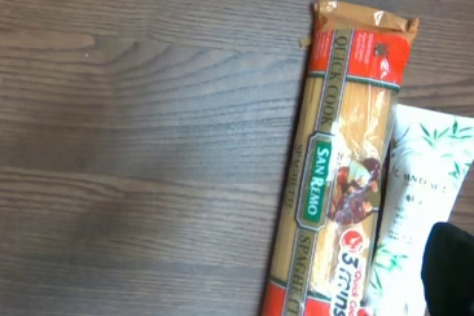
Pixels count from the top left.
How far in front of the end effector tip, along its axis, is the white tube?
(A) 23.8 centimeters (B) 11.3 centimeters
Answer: A
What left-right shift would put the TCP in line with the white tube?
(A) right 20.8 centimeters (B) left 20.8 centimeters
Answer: A
